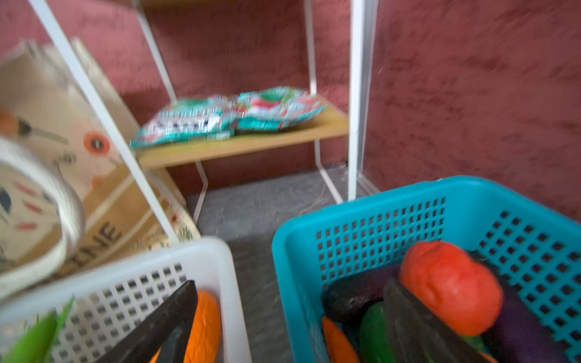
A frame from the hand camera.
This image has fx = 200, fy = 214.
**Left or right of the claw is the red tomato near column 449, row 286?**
right

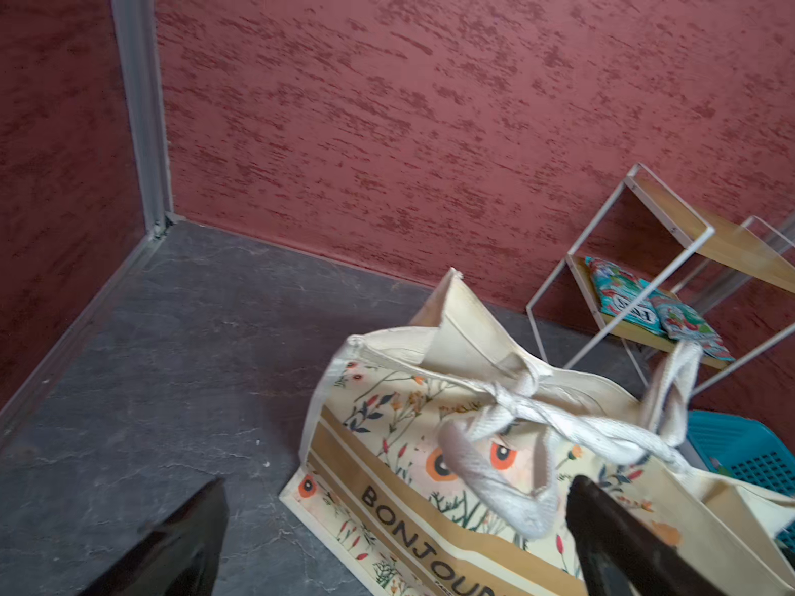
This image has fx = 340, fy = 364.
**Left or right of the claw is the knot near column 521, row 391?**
right

